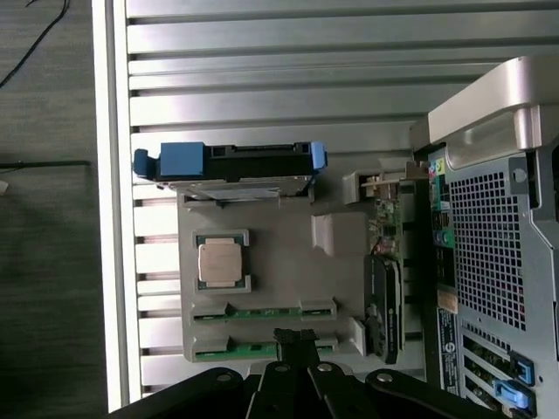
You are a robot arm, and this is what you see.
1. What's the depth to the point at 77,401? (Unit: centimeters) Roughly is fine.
118 centimeters from the camera.
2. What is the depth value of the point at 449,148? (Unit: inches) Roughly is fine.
About 12 inches.
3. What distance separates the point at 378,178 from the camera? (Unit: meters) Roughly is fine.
That's 0.31 meters.
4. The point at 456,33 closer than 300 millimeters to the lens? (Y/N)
N
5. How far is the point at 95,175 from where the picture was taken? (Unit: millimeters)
Depth: 1216 millimeters.
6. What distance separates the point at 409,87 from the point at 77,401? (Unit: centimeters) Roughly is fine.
Best guess: 141 centimeters.
